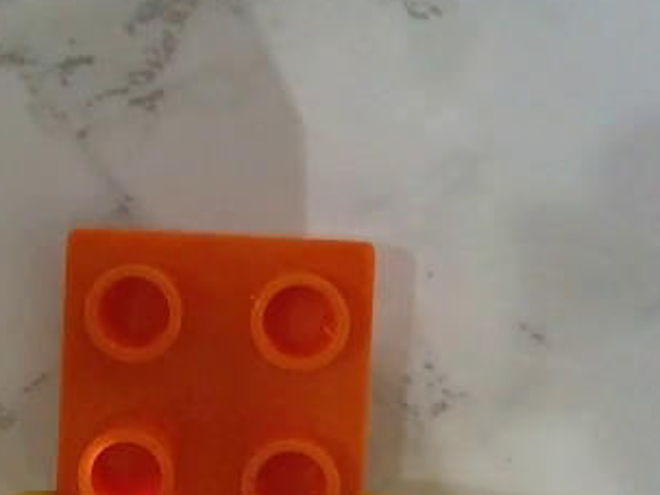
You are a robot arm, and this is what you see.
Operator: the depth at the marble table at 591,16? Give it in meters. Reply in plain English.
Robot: From the lens, the marble table at 591,16 is about 0.103 m away.
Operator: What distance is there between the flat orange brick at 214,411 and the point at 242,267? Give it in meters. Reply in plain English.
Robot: The real-world distance between the flat orange brick at 214,411 and the point at 242,267 is approximately 0.014 m.
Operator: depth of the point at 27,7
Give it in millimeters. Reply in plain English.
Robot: From where the picture was taken, the point at 27,7 is about 96 mm away.
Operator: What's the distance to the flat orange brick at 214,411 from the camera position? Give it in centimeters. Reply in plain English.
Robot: The flat orange brick at 214,411 appears at a camera distance of 8.3 cm.
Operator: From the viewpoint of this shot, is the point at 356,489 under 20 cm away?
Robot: Yep
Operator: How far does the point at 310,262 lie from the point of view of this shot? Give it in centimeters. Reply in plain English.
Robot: Along the camera's viewing axis, the point at 310,262 is 8.4 cm out.
